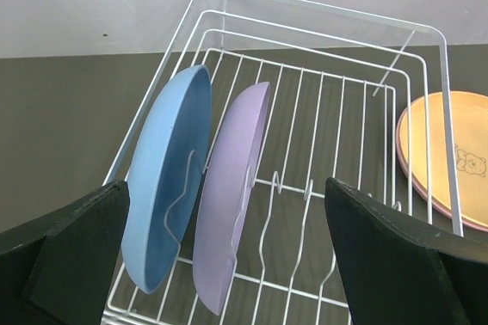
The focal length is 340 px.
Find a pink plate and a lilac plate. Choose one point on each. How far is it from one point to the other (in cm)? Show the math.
Pink plate: pixel (470, 187), depth ≈ 41.4 cm
Lilac plate: pixel (231, 196), depth ≈ 21.2 cm
Difference in the image plane ≈ 30.3 cm
Depth difference = 41.4 - 21.2 = 20.2 cm
Distance = √(difference in the image plane² + depth difference²) = √(30.3² + 20.2²) = 36.4 cm
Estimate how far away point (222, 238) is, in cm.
21.5
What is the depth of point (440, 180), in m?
0.41
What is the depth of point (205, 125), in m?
0.38
